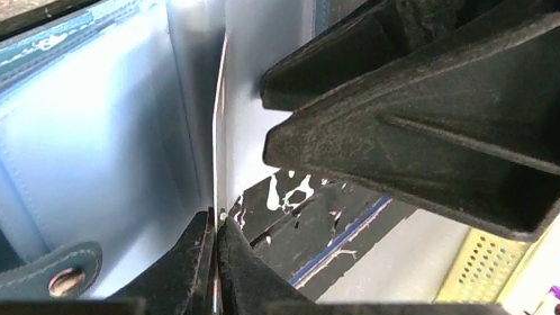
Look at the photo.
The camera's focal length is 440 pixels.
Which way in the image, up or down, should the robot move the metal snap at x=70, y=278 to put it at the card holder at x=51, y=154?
up
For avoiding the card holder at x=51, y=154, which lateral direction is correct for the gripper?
right
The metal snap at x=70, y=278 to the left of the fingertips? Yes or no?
Yes
